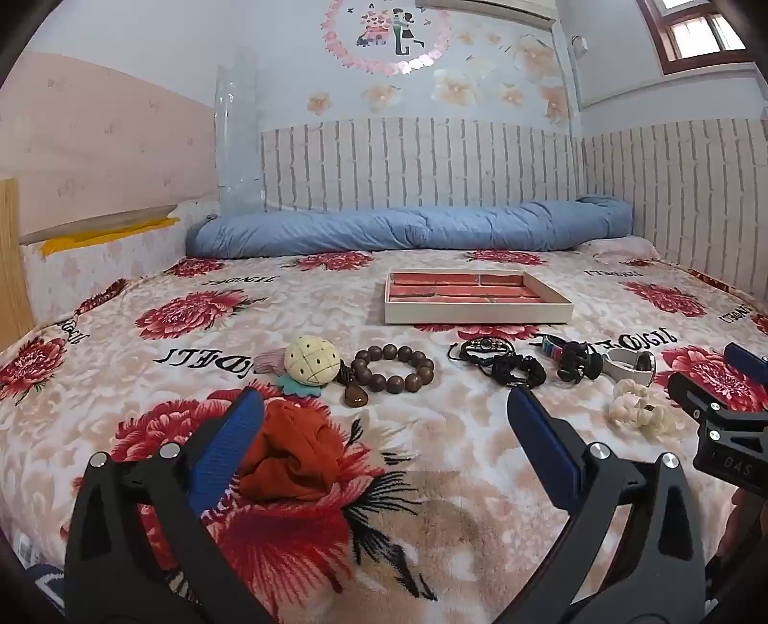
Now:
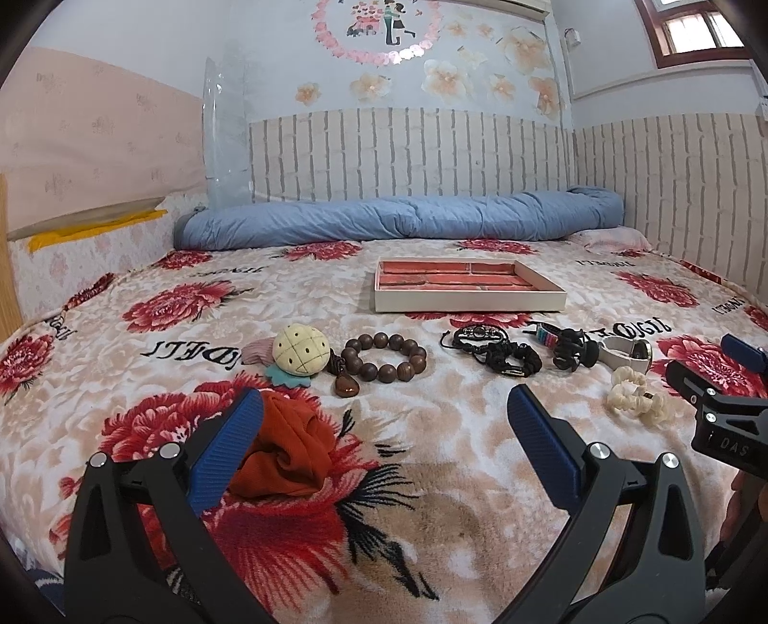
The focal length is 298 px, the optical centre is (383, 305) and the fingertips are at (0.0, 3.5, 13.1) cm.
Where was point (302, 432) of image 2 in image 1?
[312, 440]
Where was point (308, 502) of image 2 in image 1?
[316, 506]
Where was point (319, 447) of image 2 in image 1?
[328, 454]
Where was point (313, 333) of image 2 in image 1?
[324, 345]
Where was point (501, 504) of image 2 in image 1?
[501, 511]
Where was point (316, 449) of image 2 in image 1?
[325, 455]
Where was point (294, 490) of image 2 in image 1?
[302, 494]
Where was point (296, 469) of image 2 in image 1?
[305, 474]
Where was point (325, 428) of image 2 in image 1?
[334, 436]
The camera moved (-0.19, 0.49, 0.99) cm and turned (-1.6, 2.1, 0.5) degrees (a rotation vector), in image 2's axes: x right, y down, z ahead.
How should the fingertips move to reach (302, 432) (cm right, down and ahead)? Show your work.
In image 1: (312, 440)
Lens distortion: small
Without the rotation = (312, 440) rotated by (1.6, -2.1, -0.5) degrees = (302, 432)
Shift in x = 302 - 302 = 0 px, too small to triangulate
Depth by eye ≈ 15.6 cm
Right of the camera ≈ -4.7 cm
Down from the camera ≈ 7.4 cm
Offset = (right, down, depth) - fingertips = (-4.7, 7.4, 15.6) - (0.0, 3.5, 13.1) = (-4.7, 3.9, 2.5) cm
Between the fingers? no
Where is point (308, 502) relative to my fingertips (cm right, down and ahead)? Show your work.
In image 1: (316, 506)
Lens distortion: too large to triangulate
Depth by eye ≈ 14.9 cm
Right of the camera ≈ -4.6 cm
Down from the camera ≈ 12.1 cm
Offset = (right, down, depth) - fingertips = (-4.6, 12.1, 14.9) - (0.0, 3.5, 13.1) = (-4.6, 8.6, 1.8) cm
Between the fingers? no
